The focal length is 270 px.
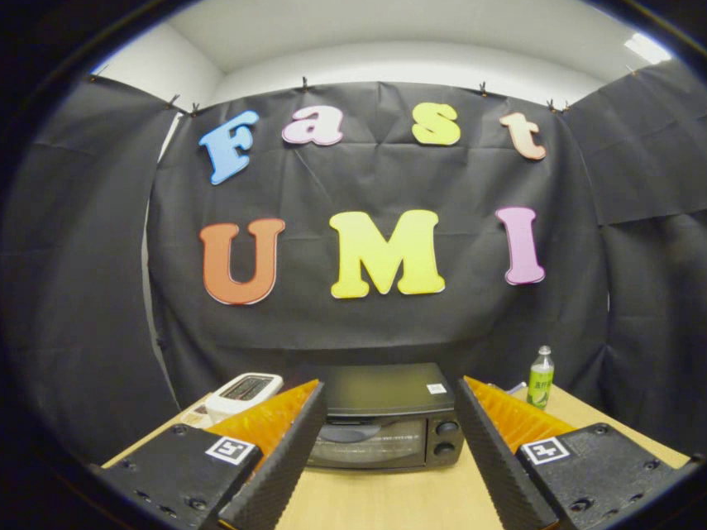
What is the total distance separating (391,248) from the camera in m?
0.82

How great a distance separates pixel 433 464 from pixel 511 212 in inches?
34.63

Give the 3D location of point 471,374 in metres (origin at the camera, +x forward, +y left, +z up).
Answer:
(0.731, -0.373, -0.411)

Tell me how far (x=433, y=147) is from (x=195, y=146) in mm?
977

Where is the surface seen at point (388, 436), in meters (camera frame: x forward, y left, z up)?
(0.342, -0.044, -0.319)

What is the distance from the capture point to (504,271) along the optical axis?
0.76 m

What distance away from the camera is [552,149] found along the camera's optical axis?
2.647 ft

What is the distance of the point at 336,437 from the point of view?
31.1 cm

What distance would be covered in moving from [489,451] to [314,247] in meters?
0.79

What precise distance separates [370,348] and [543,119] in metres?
1.42

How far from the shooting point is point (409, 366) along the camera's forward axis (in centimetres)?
56.5

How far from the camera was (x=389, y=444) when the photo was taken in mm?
342

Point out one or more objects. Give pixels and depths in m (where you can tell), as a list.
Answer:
- pale wooden tabletop (397, 498)
- toaster oven (388, 424): 0.340 m

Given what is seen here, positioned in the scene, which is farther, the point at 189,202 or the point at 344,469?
the point at 189,202

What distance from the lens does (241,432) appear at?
80 millimetres

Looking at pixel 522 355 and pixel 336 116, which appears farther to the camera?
pixel 336 116

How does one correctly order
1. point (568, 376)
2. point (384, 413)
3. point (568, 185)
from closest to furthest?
point (384, 413) < point (568, 376) < point (568, 185)

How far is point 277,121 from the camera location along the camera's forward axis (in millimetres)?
896
